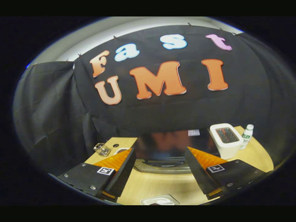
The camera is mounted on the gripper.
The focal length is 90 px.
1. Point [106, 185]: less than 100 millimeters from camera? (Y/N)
Y
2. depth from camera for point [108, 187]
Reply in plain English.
About 45 millimeters.
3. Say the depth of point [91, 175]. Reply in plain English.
49 millimeters, roughly.
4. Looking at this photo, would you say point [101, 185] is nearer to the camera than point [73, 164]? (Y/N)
Y
